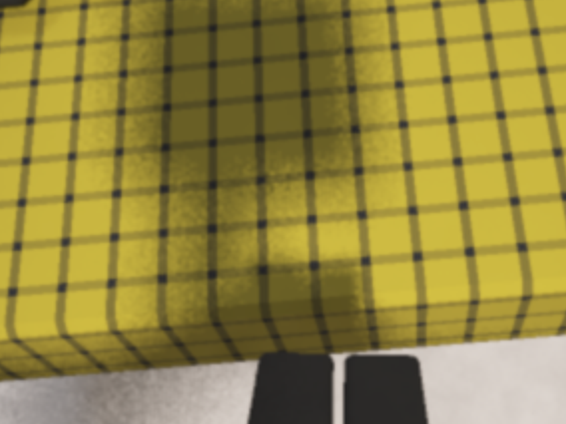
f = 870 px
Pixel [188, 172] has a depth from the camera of 17 centimetres.
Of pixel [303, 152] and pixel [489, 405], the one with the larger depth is pixel [489, 405].
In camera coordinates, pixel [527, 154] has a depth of 16 centimetres.
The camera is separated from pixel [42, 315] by 16 centimetres.
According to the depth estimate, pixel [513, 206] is 16 centimetres from the camera.
